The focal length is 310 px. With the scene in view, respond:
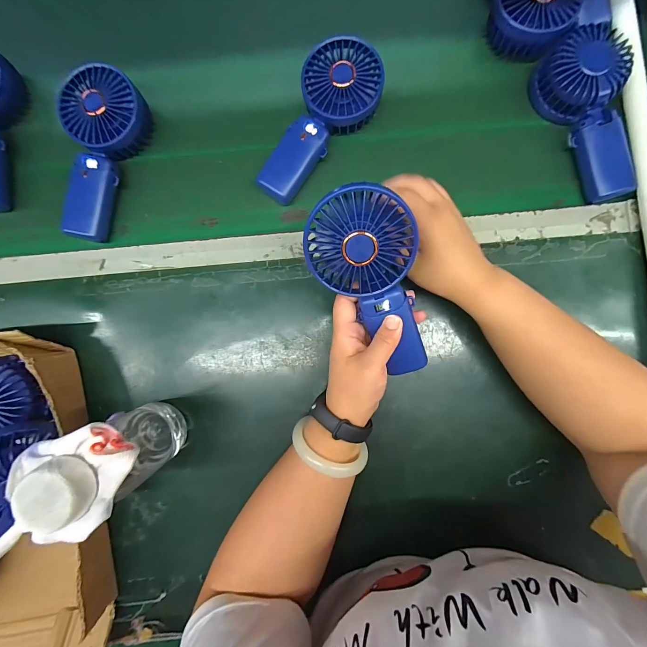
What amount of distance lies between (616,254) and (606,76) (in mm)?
183

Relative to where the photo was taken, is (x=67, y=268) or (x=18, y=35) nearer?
(x=67, y=268)

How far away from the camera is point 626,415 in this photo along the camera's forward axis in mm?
256

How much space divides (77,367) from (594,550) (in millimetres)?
595

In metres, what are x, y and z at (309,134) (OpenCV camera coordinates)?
(-0.016, -0.208, 0.337)

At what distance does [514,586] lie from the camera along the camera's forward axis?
0.684 feet

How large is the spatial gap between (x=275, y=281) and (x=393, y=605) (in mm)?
293

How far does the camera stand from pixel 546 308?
0.911 feet

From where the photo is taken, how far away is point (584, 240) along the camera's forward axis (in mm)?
344

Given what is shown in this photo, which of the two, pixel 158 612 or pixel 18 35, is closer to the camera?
pixel 158 612

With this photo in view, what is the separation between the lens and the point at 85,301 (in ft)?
1.13

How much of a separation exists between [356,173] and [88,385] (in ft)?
1.32

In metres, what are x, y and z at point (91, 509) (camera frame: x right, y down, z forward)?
(-0.159, 0.128, 0.212)

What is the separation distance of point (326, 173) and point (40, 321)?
1.251 ft

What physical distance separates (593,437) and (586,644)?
163 mm

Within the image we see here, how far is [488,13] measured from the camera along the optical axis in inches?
14.00

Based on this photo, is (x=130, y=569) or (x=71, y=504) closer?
(x=71, y=504)

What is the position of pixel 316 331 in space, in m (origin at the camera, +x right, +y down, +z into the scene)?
(-0.008, 0.009, 0.348)

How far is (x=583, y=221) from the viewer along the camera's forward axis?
1.153 ft

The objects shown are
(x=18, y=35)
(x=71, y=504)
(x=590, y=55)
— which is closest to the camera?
(x=71, y=504)

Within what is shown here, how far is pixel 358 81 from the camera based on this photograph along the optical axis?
1.066ft

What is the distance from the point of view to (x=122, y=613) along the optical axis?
0.33 meters

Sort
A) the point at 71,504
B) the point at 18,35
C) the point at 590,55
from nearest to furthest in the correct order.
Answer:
the point at 71,504
the point at 590,55
the point at 18,35
